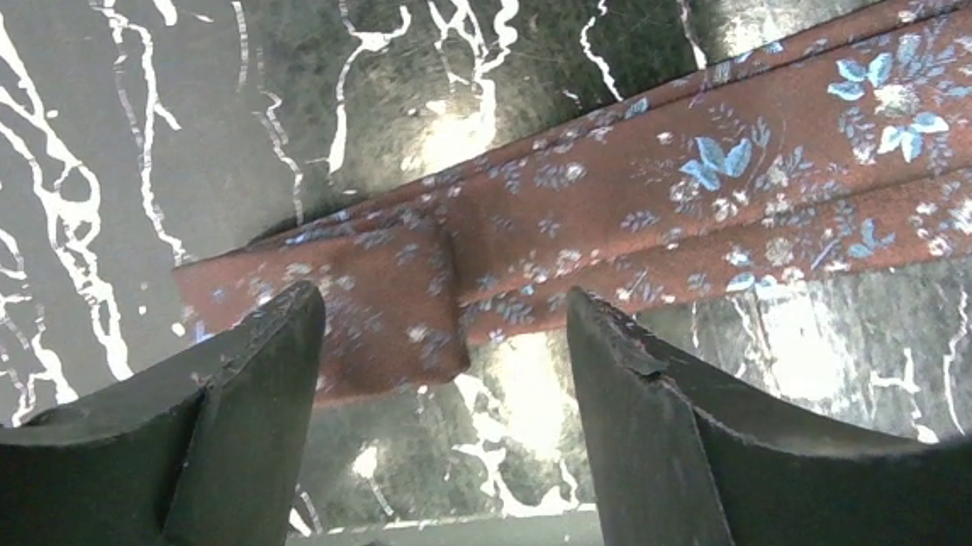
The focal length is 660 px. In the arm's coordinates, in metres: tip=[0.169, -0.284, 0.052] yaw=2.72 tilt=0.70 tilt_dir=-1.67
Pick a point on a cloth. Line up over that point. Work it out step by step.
Cloth: pixel (830, 151)
Where the gripper would land: (454, 292)
Offset right in the picture ≈ 0.081 m
Offset up in the picture ≈ 0.035 m
Picture right, in the arm's axes = (cos(yaw), sin(yaw)) = (cos(2.72), sin(2.72)) = (-0.912, 0.409)
Picture up, in the arm's axes = (-sin(yaw), cos(yaw)) = (-0.409, -0.912)
Move = offset right × picture right + offset up × picture up = 0.081 × (-0.912, 0.409) + 0.035 × (-0.409, -0.912) = (-0.088, 0.001) m
Goal = tip + move = (0.169, -0.284) + (-0.088, 0.001) = (0.081, -0.283) m
Distance to move = √((-0.088)² + 0.001²) = 0.088 m
Already lined up (within 0.02 m)? 0.088 ≥ 0.02, so no
